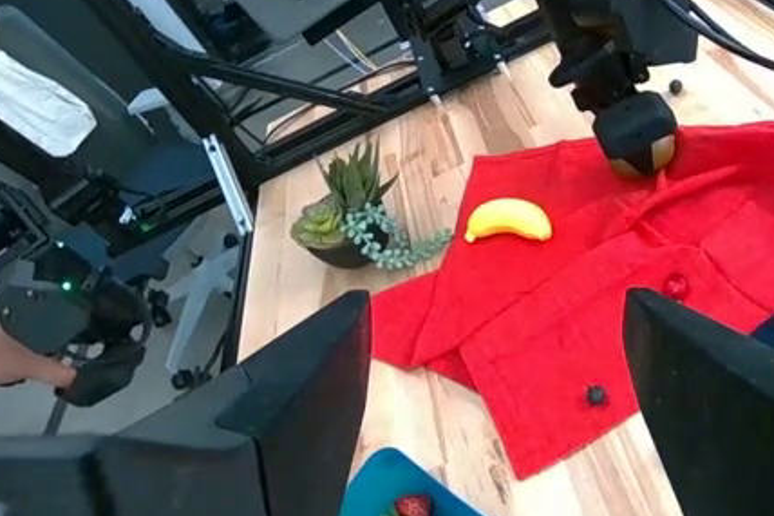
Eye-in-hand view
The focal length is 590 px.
Along the direction of approach, how far does the blue tray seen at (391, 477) lie ahead of the tips?
9.4 inches.
How far left/right must the TCP travel to sit in line with the blue tray?
2.1 inches to the left.
How far up or down in the gripper frame must the TCP shift to be aligned with the blue tray?
10.9 inches down.
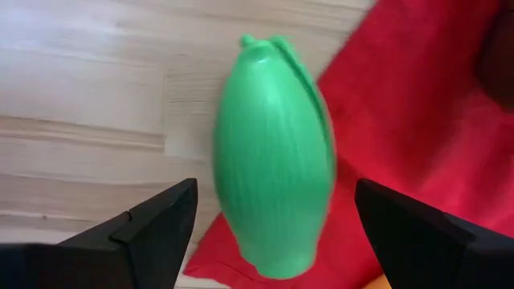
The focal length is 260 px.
Along the direction of approach, how far does the red cloth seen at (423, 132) lie ahead of the tips?
1.0 inches.
How far left/right must the TCP travel to sit in line with the ribbed green toy vegetable?
0.2 inches to the left.
How far up or down in the gripper frame must the TCP shift to be aligned with the ribbed green toy vegetable?
1.0 inches up.
